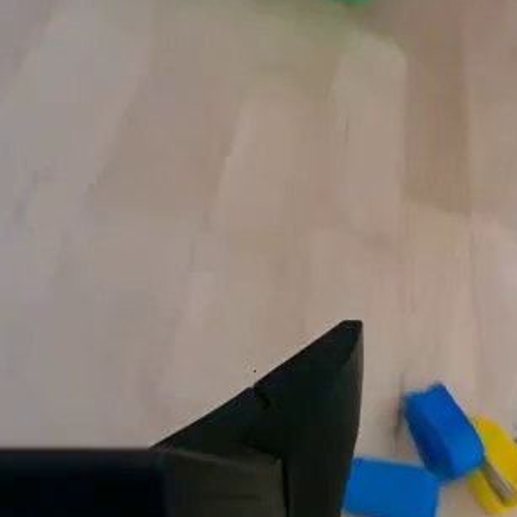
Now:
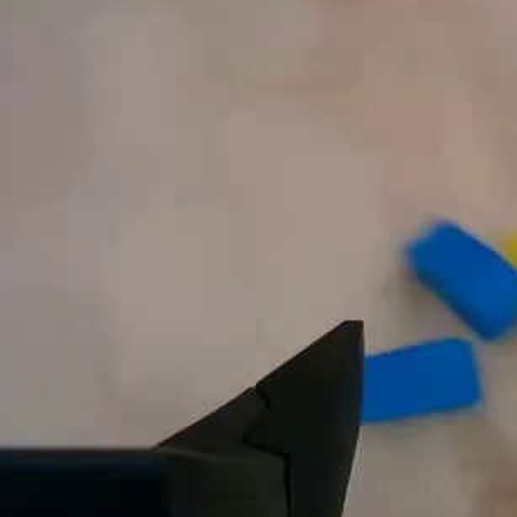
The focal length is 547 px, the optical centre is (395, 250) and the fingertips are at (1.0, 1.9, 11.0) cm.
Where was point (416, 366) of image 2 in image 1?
[392, 477]
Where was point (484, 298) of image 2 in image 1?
[454, 446]
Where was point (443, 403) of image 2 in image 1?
[404, 513]
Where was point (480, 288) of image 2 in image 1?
[453, 439]
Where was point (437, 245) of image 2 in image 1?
[430, 398]
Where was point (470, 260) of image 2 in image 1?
[453, 420]
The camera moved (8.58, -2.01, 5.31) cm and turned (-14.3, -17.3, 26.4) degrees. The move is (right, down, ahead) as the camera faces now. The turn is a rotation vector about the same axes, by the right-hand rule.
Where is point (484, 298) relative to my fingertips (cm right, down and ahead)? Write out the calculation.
Match in image 1: (454, 446)
Lens distortion: small
Without the rotation = (454, 446) rotated by (14.3, 17.3, -26.4) degrees = (677, 230)
Parallax in x = 677 - 484 = 193 px
Pixels from centre = 677 - 395 = 282 px
Depth = (focal length * move right - pixels from centre * move ahead) / parallax = (547 * 8.58 - 282 * 5.31) / 193 = (4693.26 - 1497.42) / 193 = 3195.84 / 193 = 16.6 cm
Right of the camera = (x - centre x) * depth / focal length = (484 - 395) * 16.6 / 547 = 2.7 cm
Down from the camera = (y - centre y) * depth / focal length = (298 - 250) * 16.6 / 547 = 1.5 cm
From the fingertips = (right, down, depth) - fingertips = (2.7, 1.5, 16.6) - (1.0, 1.9, 11.0) = (1.7, -0.4, 5.6) cm
Between the fingers? no
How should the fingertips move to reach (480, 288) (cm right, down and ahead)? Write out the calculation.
Match in image 1: (453, 439)
Lens distortion: small
Without the rotation = (453, 439) rotated by (14.3, 17.3, -26.4) degrees = (673, 224)
Parallax in x = 673 - 480 = 193 px
Pixels from centre = 673 - 395 = 278 px
Depth = (focal length * move right - pixels from centre * move ahead) / parallax = (547 * 8.58 - 278 * 5.31) / 193 = (4693.26 - 1476.18) / 193 = 3217.08 / 193 = 16.7 cm
Right of the camera = (x - centre x) * depth / focal length = (480 - 395) * 16.7 / 547 = 2.6 cm
Down from the camera = (y - centre y) * depth / focal length = (288 - 250) * 16.7 / 547 = 1.2 cm
From the fingertips = (right, down, depth) - fingertips = (2.6, 1.2, 16.7) - (1.0, 1.9, 11.0) = (1.6, -0.7, 5.7) cm
Between the fingers? no
